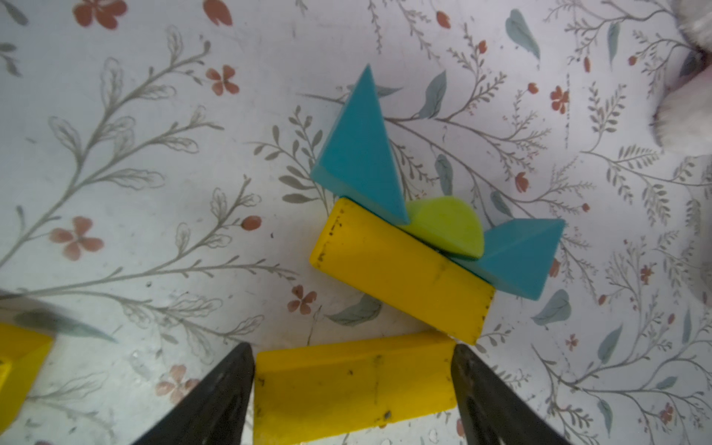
Question: Guess how far the yellow bar @ x=352, y=386 is from the lens. In centimeters, please.
Answer: The distance between the lens and the yellow bar @ x=352, y=386 is 10.4cm.

Question: Any idea how far the half-built carrot @ x=400, y=269 is from the spot at x=345, y=237 (centimeters)?
Answer: The half-built carrot @ x=400, y=269 and the spot at x=345, y=237 sit about 2.9cm from each other.

Question: How far into the scene is the half-built carrot @ x=400, y=269, counting from the camera (centimeters)?
Answer: The half-built carrot @ x=400, y=269 sits 11.2cm from the camera.

Question: How far back from the lens is the spot at x=155, y=177 (centimeters)?
Answer: The spot at x=155, y=177 appears at a camera distance of 9.7cm.

